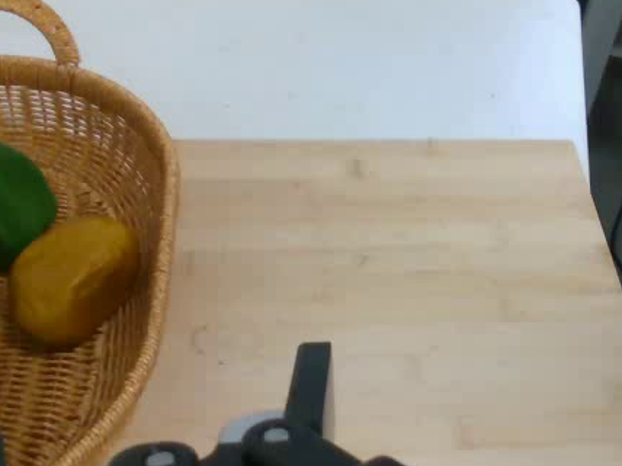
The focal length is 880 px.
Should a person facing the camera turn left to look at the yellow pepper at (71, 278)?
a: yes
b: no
b

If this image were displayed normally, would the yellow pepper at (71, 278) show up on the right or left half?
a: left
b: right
a

